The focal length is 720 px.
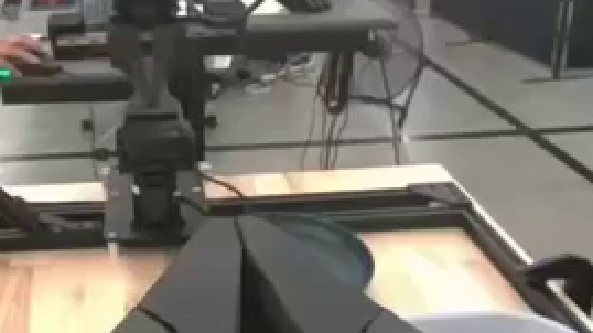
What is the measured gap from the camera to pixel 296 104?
3.668 m

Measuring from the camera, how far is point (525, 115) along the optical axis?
11.975 feet

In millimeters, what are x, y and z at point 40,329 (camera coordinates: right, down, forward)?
(-251, 161, 680)

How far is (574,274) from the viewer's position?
0.768 metres

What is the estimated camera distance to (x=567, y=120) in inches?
141.82

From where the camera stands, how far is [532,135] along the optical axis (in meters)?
3.448

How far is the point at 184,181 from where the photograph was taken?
2.755 feet

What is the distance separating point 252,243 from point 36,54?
1.239 metres

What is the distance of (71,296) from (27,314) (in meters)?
0.051

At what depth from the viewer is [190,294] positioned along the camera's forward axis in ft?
0.258

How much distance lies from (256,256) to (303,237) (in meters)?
0.745

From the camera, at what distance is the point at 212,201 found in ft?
2.954

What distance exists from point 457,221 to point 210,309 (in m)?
0.846

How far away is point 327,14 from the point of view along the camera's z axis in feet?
4.279

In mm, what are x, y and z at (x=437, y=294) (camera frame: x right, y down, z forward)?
(136, 128, 767)

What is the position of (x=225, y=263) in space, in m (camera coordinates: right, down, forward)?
(-0.009, 0.012, 0.089)

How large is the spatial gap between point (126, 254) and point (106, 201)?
80 millimetres

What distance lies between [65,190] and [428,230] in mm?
465
